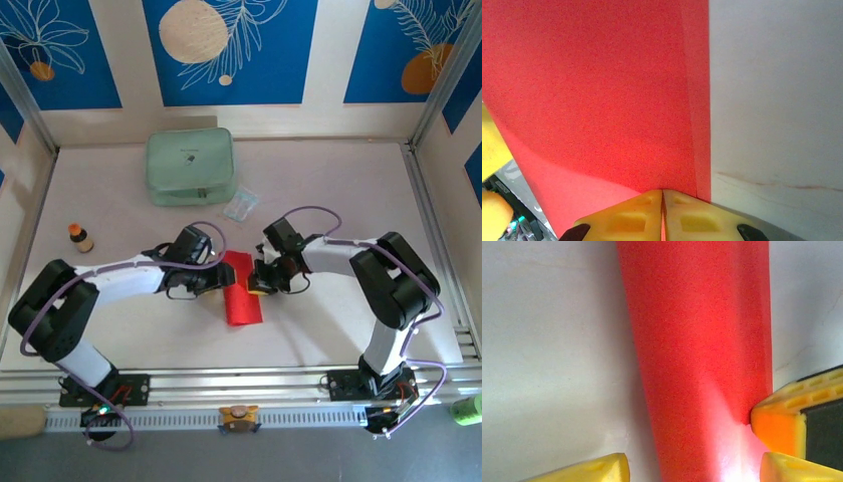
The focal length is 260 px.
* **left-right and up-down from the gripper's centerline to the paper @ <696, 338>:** 0.1 cm right, 3.8 cm up.
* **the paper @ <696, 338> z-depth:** 10.6 cm.
